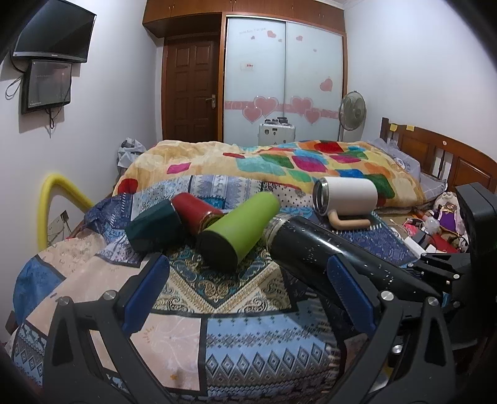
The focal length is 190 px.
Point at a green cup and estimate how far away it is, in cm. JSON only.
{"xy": [223, 244], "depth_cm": 22.3}
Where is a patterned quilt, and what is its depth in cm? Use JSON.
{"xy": [294, 164], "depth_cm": 80.9}
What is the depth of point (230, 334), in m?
0.160
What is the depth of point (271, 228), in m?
0.201
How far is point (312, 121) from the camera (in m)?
2.075
